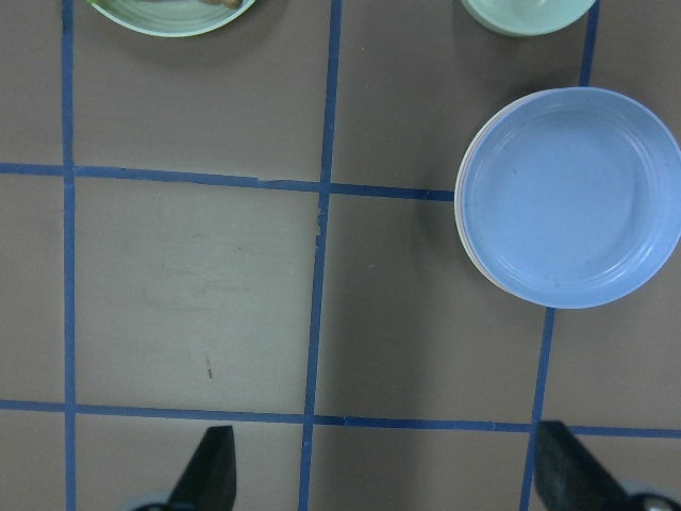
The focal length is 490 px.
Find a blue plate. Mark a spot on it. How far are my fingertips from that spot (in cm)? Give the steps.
Where the fingertips would meet: at (381, 434), depth ≈ 16.0 cm
Blue plate: at (568, 192), depth ≈ 48.3 cm
Ahead = object depth - fingertip depth = 48.3 - 16.0 = 32.3 cm
Right of the fingertips ≈ 20.8 cm
Down from the fingertips ≈ -12.1 cm
Straight-line distance = √(ahead² + right² + down²) = √(32.3² + 20.8² + (-12.1)²) = 40.3 cm
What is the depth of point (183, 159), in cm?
46.5
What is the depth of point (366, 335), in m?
0.50
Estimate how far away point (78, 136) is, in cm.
45.8
